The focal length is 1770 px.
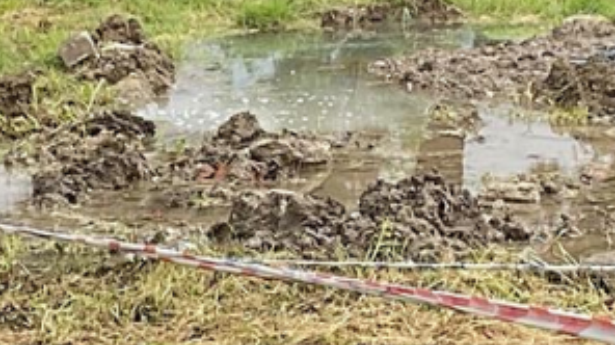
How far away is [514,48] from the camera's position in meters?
10.7

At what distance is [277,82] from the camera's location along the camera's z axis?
407 inches

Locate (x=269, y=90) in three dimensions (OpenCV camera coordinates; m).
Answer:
(-0.22, -0.47, 10.12)

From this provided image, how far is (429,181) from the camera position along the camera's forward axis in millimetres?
7420

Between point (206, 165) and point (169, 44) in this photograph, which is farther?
point (169, 44)

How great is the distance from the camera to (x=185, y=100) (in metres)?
9.85

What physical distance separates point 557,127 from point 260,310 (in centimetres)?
336

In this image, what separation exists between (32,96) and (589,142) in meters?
2.90

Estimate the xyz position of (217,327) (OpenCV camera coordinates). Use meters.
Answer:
(-0.31, 0.53, 6.07)

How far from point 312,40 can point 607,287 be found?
5.28 meters

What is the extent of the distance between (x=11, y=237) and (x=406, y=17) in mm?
5374

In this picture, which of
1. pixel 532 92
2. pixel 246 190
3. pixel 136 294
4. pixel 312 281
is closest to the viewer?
pixel 312 281

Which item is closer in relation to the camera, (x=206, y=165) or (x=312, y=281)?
(x=312, y=281)

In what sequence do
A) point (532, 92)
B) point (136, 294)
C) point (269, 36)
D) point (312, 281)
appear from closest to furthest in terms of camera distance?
point (312, 281) → point (136, 294) → point (532, 92) → point (269, 36)

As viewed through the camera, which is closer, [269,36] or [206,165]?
[206,165]

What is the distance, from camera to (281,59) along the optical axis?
10947mm

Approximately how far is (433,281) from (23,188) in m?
2.45

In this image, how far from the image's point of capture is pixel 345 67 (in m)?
10.7

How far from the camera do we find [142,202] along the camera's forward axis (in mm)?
7904

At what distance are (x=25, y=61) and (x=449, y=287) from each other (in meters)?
4.71

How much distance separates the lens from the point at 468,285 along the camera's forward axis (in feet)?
21.3

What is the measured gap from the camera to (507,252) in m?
6.96

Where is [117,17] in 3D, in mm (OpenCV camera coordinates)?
(-1177, -958, 10915)
